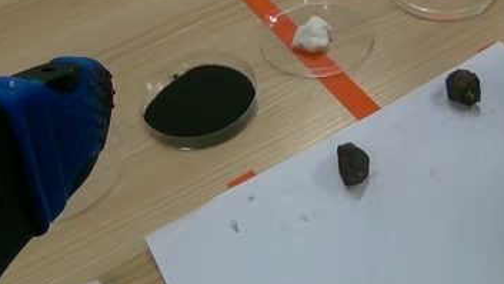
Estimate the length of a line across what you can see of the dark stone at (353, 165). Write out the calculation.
Actual size ≈ 2.5 cm
Edges: (353, 144), (353, 184)
Size in pixels = 184 - 144 = 40 px
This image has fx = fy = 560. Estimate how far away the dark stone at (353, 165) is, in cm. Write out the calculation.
Distance from the camera = focal length * actual size / size in pixels = 560 * 2.5 / 40 = 35.0 cm
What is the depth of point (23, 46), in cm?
49.1
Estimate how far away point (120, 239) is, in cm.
34.7
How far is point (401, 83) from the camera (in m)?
0.42
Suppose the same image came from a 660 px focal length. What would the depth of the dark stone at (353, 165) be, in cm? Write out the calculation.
Distance from the camera = focal length * actual size / size in pixels = 660 * 2.5 / 40 = 41.2 cm
